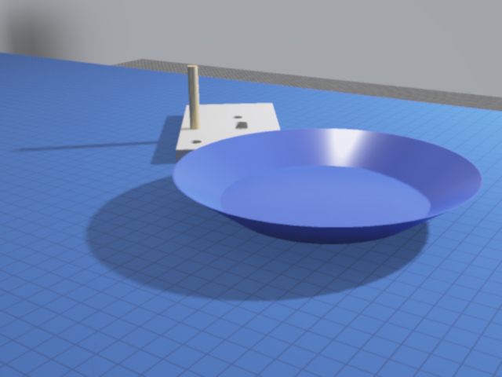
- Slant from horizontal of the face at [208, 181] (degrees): 36
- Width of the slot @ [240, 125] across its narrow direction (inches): 0.5
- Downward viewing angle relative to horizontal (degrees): 20
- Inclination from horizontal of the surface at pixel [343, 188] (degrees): 0
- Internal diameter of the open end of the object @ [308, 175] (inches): 7.9
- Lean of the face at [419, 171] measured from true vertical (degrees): 54
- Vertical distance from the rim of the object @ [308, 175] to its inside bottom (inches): 0.9
